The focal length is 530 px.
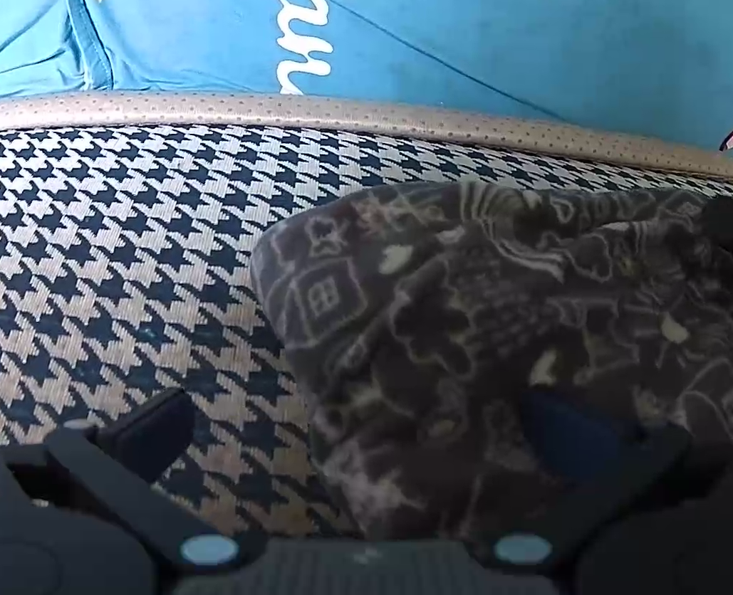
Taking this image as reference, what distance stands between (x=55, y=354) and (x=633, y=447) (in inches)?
8.30

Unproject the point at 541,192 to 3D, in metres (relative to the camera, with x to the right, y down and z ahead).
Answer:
(0.073, -0.043, 0.210)

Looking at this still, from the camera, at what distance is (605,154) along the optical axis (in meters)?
0.37

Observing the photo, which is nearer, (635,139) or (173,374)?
(173,374)

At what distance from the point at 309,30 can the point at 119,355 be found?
253mm

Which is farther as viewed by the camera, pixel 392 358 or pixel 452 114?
pixel 452 114

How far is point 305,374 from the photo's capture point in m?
0.16

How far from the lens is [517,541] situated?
0.206ft

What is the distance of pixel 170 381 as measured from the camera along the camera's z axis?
0.20 meters

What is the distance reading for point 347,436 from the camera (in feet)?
0.46

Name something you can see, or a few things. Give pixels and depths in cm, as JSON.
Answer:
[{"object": "grey printed garment", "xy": [533, 319], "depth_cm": 15.5}, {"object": "houndstooth cushion", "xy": [34, 276], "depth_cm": 21.9}]

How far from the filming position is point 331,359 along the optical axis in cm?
15.0

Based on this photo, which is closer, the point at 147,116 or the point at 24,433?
the point at 24,433

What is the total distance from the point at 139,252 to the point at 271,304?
100mm

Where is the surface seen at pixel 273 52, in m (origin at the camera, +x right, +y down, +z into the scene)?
(-0.064, -0.169, 0.336)

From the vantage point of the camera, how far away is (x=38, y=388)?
184 mm

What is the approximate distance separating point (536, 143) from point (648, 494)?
33.0 cm

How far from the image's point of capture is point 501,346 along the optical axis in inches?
5.85
